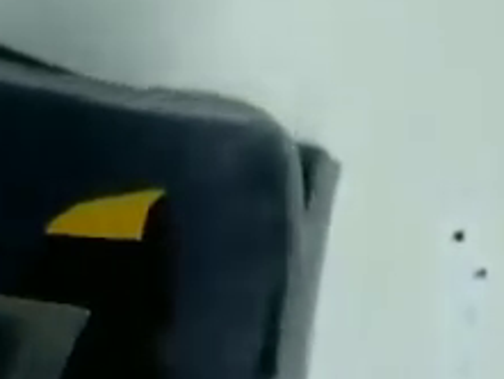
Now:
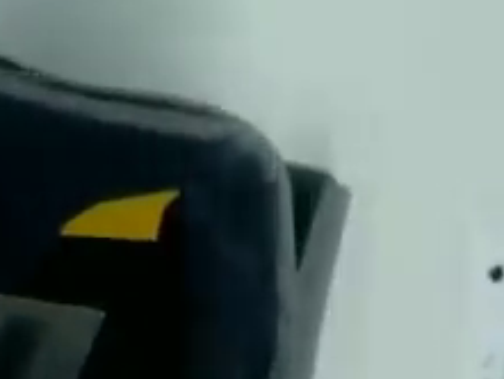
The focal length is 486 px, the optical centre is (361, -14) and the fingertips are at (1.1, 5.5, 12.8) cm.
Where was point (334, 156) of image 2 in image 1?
[326, 136]
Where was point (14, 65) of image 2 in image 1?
[58, 67]
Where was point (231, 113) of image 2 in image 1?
[248, 102]
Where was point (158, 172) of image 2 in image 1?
[185, 156]
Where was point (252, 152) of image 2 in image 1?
[269, 133]
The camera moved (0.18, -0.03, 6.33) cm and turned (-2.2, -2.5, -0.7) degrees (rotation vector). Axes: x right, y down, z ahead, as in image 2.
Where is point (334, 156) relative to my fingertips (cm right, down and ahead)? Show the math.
Same point in image 1: (326, 136)
Lens distortion: small
Without the rotation = (326, 136) rotated by (2.2, 2.5, 0.7) degrees = (346, 115)
Disparity in y = 115 - 156 = -41 px
Pixels from centre = 115 - (-14) = 129 px
Depth = (focal length × move down - pixels from centre × move ahead) / disparity = (486 × (-0.03) - 129 × 6.33) / (-41) = (-14.58 - 816.57) / (-41) = -831.15 / (-41) = 20.3 cm
Right of the camera ≈ -1.2 cm
Down from the camera ≈ 7.4 cm
Offset = (right, down, depth) - fingertips = (-1.2, 7.4, 20.3) - (1.1, 5.5, 12.8) = (-2.3, 1.9, 7.5) cm
Would closing now pinch that exact spot? no
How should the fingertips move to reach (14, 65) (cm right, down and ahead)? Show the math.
Same point in image 1: (58, 67)
Lens distortion: too large to triangulate
Depth by eye ≈ 17.4 cm
Right of the camera ≈ -15.4 cm
Down from the camera ≈ 3.5 cm
Offset = (right, down, depth) - fingertips = (-15.4, 3.5, 17.4) - (1.1, 5.5, 12.8) = (-16.5, -2.0, 4.6) cm
Would closing now pinch that exact spot? no
